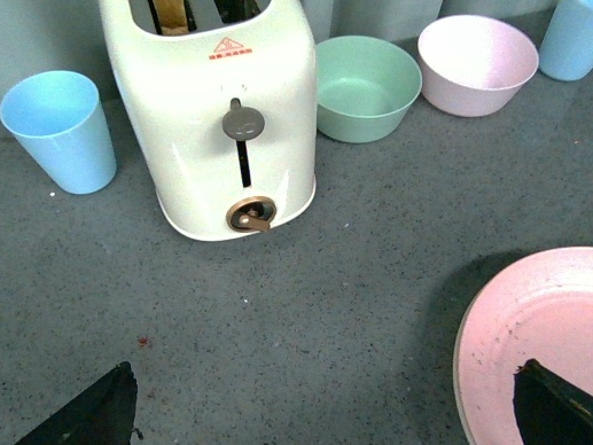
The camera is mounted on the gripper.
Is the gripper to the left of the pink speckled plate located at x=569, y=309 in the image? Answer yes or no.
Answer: Yes
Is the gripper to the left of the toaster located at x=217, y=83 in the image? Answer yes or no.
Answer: No
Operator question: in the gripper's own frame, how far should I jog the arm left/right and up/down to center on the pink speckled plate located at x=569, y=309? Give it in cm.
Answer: 21.6 cm to the right and 12.6 cm down
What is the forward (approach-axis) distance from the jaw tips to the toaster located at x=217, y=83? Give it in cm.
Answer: 20.8 cm
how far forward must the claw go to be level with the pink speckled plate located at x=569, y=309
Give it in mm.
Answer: 218 mm
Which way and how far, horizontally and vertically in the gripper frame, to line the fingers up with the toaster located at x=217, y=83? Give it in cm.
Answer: 4.6 cm to the left and 3.7 cm up
